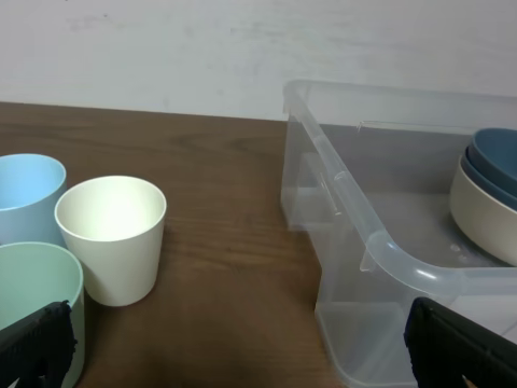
How far must the jaws travel forward to reach the level of the blue cup seen at (7, 192)? (Unit: mm)
194 millimetres
What's the remaining forward stroke to the green cup seen at (18, 276)? (Unit: mm)
104 millimetres
How far does the green cup seen at (18, 276) sit to either side of the jaws? (Unit: mm)
136 millimetres to the left
How far do I shift left or right to line up with the blue cup seen at (7, 192)? (Unit: mm)
192 millimetres to the left
